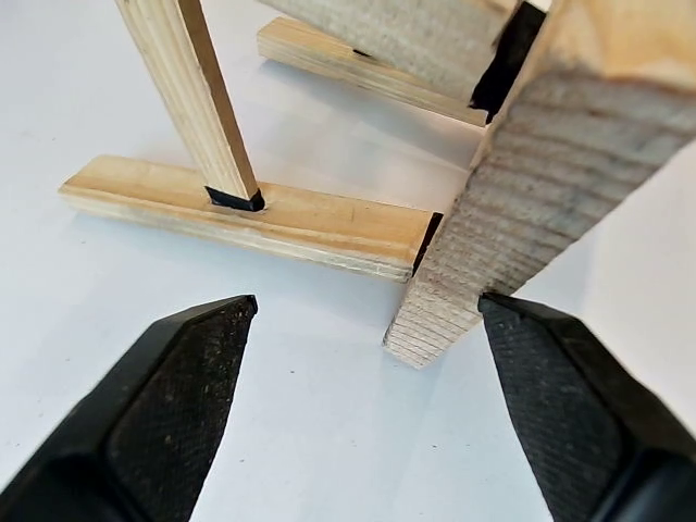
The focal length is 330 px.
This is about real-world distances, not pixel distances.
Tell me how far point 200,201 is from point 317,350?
0.342 feet

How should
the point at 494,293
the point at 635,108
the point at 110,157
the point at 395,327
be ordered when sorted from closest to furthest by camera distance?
the point at 635,108
the point at 494,293
the point at 395,327
the point at 110,157

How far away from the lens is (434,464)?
0.455 ft

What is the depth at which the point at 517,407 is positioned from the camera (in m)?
0.08

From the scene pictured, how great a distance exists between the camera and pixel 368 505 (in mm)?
132

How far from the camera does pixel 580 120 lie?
0.06m

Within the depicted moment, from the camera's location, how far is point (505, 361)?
0.08m

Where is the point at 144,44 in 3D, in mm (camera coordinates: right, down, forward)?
(-78, -87, 120)

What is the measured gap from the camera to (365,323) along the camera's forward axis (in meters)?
0.17

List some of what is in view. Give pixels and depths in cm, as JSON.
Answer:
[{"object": "crossbar", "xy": [201, 98], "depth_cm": 13.1}]

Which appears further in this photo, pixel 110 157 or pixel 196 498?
pixel 110 157

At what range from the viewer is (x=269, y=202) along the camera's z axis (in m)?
0.18

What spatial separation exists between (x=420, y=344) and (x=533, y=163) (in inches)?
3.26

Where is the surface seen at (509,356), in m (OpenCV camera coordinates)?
(0.037, 0.018, 0.082)

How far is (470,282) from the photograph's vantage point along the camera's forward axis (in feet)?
0.31

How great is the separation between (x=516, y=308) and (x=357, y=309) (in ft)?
0.33

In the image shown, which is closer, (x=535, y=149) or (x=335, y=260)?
(x=535, y=149)

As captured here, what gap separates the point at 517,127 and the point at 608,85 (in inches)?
0.59
